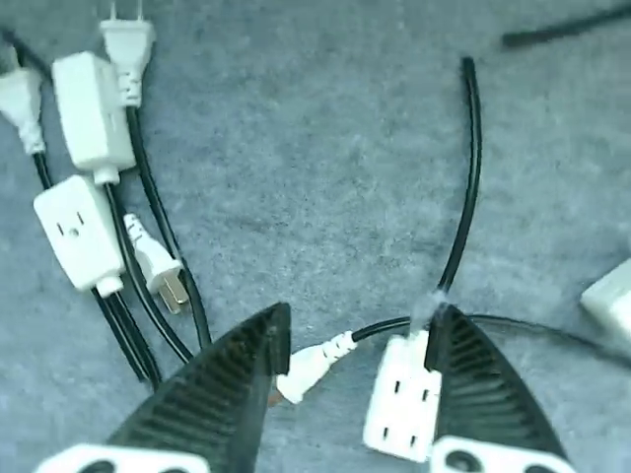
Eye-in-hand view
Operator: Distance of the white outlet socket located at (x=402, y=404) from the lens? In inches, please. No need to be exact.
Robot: 7
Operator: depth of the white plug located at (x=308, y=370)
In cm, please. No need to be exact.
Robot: 20
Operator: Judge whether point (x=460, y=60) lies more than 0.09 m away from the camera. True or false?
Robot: True.
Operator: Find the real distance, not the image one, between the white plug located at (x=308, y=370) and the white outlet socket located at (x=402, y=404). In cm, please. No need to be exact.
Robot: 4
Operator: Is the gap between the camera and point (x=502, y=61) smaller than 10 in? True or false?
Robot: True.
